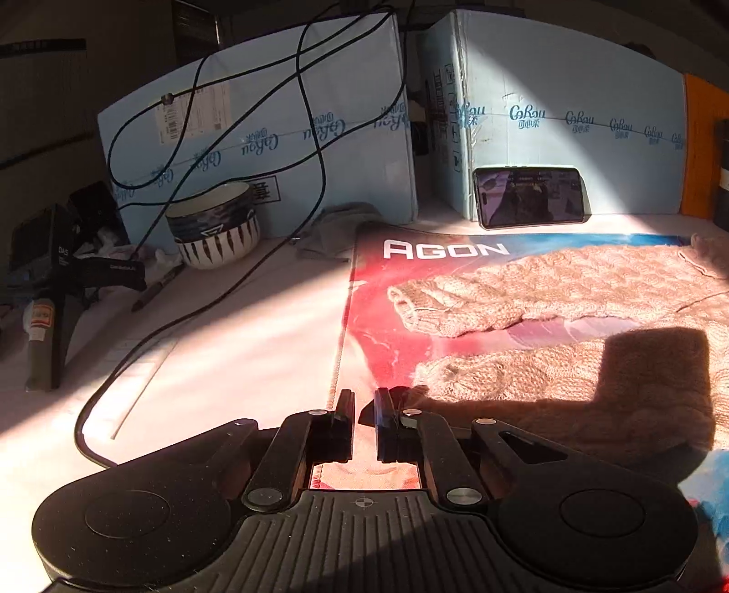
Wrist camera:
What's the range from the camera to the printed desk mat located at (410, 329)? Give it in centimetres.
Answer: 23.0
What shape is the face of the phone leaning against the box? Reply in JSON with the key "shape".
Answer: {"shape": "rectangle"}
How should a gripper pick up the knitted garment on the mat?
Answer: Pinch a fold and lift gently.
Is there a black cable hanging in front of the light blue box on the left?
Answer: Yes, a black cable hangs in front of that box.
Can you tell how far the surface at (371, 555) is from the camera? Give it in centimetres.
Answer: 4.6
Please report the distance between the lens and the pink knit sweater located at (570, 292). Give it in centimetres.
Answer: 22.8
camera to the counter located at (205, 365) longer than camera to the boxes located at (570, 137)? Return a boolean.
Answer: false
